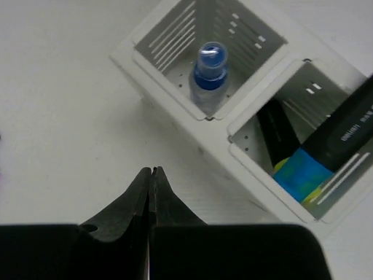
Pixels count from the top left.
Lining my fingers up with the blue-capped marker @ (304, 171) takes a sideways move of 10 cm right.
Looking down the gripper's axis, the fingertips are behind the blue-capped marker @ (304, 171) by 2 cm.
